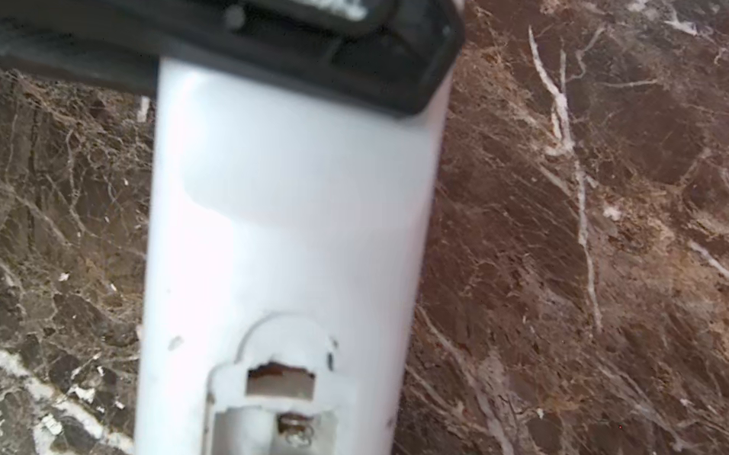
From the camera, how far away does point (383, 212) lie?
3.49 inches

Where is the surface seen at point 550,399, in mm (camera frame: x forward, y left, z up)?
(249, -80, -74)

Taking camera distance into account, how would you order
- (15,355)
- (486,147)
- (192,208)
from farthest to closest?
(486,147)
(15,355)
(192,208)

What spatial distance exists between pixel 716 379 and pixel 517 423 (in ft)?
0.340

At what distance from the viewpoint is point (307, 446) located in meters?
0.091

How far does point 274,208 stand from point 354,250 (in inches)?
0.59

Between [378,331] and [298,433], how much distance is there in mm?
23

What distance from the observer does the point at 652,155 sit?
1.070 feet

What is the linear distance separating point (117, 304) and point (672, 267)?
0.273 meters

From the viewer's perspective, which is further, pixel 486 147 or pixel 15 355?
pixel 486 147

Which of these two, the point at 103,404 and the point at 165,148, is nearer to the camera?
the point at 165,148

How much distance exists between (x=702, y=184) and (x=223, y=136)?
1.036 ft

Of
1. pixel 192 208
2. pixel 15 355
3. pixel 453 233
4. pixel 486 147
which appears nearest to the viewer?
pixel 192 208

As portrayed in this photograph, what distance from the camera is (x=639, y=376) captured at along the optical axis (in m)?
0.267

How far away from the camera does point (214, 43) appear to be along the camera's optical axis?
0.230 ft

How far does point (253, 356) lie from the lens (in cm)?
8.3

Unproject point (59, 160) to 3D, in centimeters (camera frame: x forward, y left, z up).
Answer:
(22.7, 14.7, 3.1)

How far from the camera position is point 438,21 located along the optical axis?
0.084 m

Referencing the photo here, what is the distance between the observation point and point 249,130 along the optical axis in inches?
3.18

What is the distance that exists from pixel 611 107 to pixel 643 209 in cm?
5.9

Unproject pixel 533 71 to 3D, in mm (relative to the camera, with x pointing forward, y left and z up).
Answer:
(330, -90, 80)

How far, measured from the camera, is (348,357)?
88mm

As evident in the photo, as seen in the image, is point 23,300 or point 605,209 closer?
point 23,300
